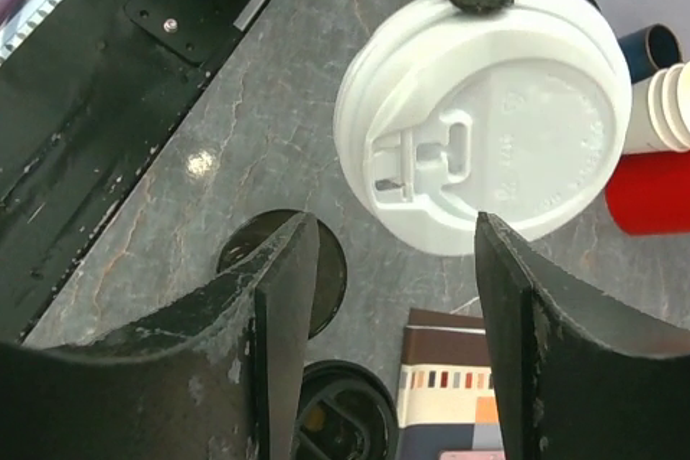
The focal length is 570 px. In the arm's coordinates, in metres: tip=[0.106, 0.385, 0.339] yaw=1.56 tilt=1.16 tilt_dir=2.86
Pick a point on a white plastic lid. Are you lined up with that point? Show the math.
White plastic lid: pixel (497, 111)
Where the gripper would land, going straight down: (171, 263)
Error right in the picture ≈ 0.028 m
Error up in the picture ≈ 0.034 m
Picture right, in the arm's axes = (cos(yaw), sin(yaw)) = (cos(1.56), sin(1.56)) = (0.011, 1.000)
Picture up, in the arm's axes = (-sin(yaw), cos(yaw)) = (-1.000, 0.011)
Move = error right × picture right + error up × picture up = 0.028 × (0.011, 1.000) + 0.034 × (-1.000, 0.011) = (-0.034, 0.028) m
New position = tip + move = (0.106, 0.385) + (-0.034, 0.028) = (0.072, 0.413) m
Distance to move = √((-0.034)² + 0.028²) = 0.044 m
Lined up (within 0.02 m)? 0.044 ≥ 0.02, so no
